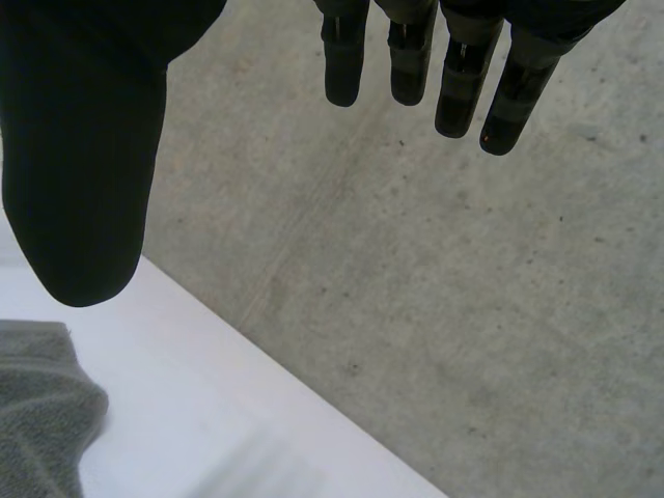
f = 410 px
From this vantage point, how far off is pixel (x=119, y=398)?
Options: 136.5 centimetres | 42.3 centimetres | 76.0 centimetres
42.3 centimetres
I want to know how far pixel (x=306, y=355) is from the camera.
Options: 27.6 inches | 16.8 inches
27.6 inches
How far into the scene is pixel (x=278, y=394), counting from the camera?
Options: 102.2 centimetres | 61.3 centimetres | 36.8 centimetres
61.3 centimetres
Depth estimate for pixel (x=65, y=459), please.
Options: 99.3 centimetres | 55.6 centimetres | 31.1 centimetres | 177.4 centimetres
31.1 centimetres
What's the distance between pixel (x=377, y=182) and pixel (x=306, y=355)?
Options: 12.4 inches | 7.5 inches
12.4 inches
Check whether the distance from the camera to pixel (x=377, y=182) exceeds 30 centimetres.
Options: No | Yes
Yes
